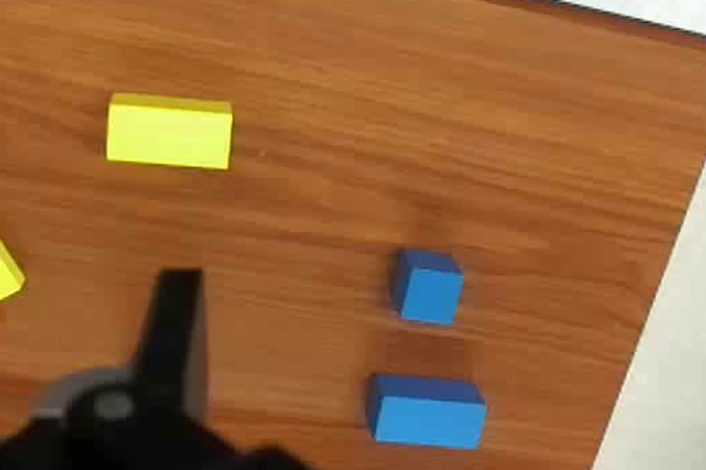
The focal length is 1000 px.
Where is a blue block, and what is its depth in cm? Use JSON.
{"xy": [428, 413], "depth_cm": 53.9}
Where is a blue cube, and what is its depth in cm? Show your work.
Position in the image: (428, 287)
Opposite edges: (422, 323), (432, 252)
Size in the image = sqrt((432 - 422)**2 + (323 - 252)**2) = 72 px
Real size ~ 3.8 cm
Depth = focal length * real size / size in the image = 1000 * 3.8 / 72 = 52.8 cm
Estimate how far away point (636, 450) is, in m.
1.511
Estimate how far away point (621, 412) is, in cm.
148.8
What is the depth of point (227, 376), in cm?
56.9
